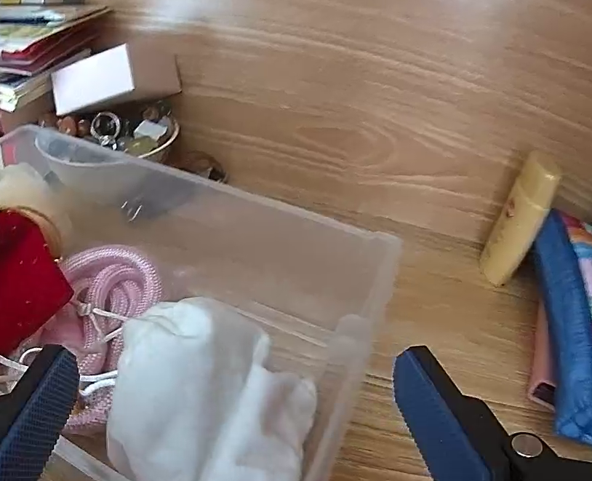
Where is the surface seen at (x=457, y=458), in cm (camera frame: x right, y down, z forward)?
(3.2, 4.1, 7.6)

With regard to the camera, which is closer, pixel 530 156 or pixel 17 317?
pixel 17 317

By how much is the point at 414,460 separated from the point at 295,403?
9.0 centimetres

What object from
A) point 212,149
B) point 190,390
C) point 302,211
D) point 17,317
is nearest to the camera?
point 190,390

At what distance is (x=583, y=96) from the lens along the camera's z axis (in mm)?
272

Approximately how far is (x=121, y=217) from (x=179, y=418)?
180 millimetres

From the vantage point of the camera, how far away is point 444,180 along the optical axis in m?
0.34

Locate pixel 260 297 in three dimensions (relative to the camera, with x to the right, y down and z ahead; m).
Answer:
(-0.022, 0.034, 0.270)

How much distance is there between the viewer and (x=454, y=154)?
1.074 ft

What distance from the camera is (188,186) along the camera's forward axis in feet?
0.78

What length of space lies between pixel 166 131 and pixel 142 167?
0.08 m

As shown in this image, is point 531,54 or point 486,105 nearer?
point 531,54

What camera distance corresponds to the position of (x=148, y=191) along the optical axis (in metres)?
0.25

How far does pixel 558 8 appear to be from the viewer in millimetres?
243

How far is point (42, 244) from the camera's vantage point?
196mm

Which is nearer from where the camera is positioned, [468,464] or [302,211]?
[468,464]

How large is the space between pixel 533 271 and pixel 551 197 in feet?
0.33

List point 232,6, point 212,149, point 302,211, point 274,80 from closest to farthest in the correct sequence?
point 302,211
point 232,6
point 274,80
point 212,149

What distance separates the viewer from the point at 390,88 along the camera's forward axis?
0.31 metres

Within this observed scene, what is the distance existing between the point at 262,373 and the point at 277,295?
4.23 inches

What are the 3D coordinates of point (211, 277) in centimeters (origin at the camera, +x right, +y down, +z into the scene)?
(-5.2, 2.3, 27.4)

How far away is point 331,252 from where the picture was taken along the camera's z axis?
0.763 ft

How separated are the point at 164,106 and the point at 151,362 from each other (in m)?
0.25
